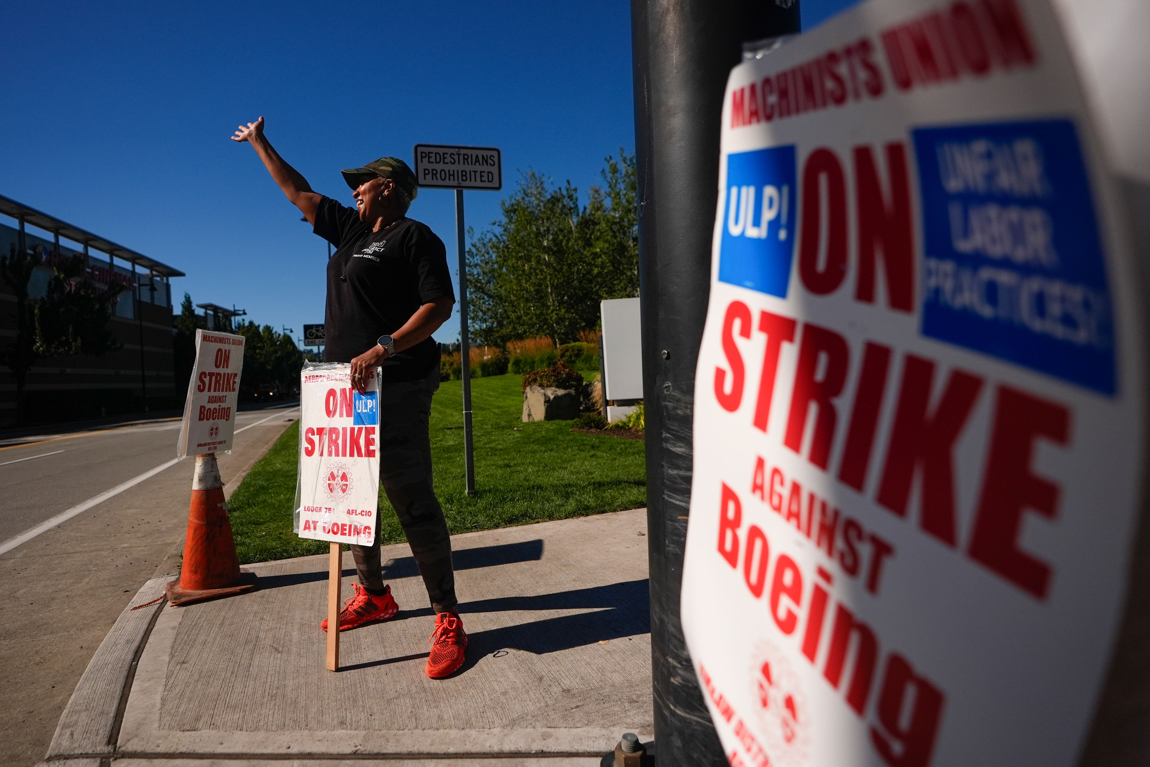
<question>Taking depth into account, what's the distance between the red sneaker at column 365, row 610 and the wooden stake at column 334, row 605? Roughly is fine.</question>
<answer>It comes to 0.4 meters.</answer>
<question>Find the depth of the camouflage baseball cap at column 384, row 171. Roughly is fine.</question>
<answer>About 2.9 meters.</answer>
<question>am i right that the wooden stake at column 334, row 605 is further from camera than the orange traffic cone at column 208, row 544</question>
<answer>Nope</answer>
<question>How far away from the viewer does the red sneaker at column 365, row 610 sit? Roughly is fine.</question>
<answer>Looks like 3.1 meters.</answer>
